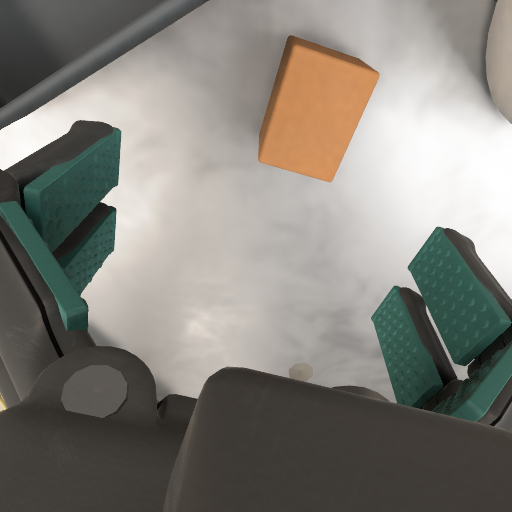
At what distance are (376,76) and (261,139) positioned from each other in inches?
2.67

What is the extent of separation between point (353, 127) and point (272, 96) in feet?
0.17

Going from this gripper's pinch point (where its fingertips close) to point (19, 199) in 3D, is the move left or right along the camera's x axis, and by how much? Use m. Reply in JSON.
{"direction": "left", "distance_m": 0.056}

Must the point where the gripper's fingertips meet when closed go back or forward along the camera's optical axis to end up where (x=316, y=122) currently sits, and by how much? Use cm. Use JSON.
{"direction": "forward", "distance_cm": 4.9}

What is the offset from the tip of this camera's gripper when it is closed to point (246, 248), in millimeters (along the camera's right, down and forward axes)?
(-12, 1, 153)

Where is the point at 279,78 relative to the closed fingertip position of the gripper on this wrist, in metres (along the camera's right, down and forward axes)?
(0.009, -0.087, 0.053)

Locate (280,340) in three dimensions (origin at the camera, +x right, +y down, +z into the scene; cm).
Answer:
(2.4, 8.4, 35.6)

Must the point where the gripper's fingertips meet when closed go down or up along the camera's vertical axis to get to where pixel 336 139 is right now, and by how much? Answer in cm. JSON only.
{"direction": "up", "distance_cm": 5.5}

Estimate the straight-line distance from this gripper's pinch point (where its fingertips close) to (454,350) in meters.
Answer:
0.07

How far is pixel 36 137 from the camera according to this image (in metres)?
0.24

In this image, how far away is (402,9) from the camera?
192mm

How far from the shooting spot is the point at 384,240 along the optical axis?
282 millimetres

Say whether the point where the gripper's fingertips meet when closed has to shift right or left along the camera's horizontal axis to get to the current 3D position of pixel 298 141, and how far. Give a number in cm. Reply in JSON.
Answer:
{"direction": "right", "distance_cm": 1.9}

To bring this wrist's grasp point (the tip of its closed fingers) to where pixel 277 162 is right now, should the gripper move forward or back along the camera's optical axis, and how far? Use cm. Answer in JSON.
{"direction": "forward", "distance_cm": 6.2}

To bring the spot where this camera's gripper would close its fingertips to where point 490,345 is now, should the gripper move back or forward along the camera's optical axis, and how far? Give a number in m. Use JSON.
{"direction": "back", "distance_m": 0.037}

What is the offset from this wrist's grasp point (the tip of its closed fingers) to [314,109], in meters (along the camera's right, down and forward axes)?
(0.026, -0.067, 0.045)

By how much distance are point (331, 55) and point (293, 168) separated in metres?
0.06

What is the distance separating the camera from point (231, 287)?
31.4cm

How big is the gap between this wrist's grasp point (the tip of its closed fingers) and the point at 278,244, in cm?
15.1

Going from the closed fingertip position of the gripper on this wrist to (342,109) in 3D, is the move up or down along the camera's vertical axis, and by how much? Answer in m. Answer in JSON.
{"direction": "up", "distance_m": 0.067}
